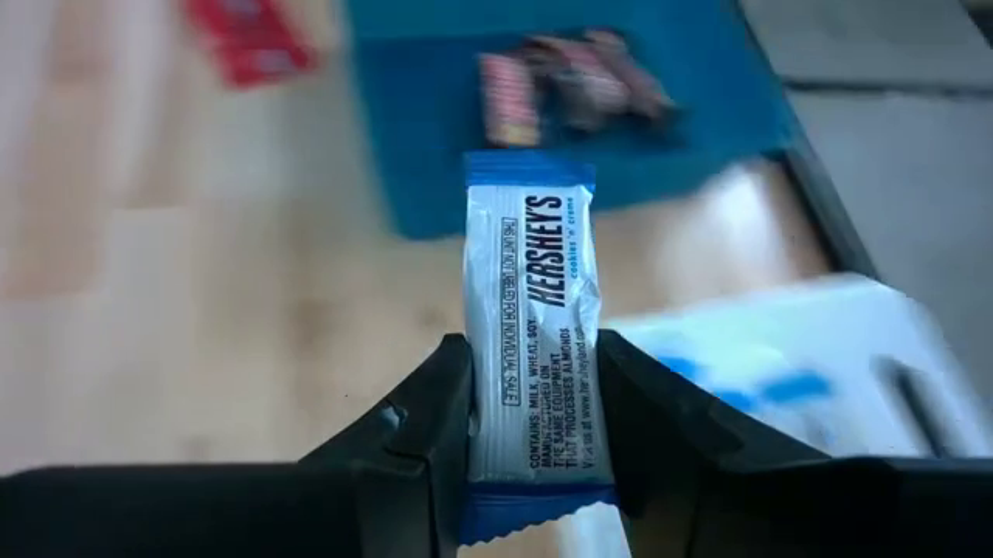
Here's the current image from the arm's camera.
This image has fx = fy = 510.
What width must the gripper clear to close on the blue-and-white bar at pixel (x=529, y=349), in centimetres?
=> 2.4 centimetres.
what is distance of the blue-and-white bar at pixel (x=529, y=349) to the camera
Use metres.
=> 0.095 metres.
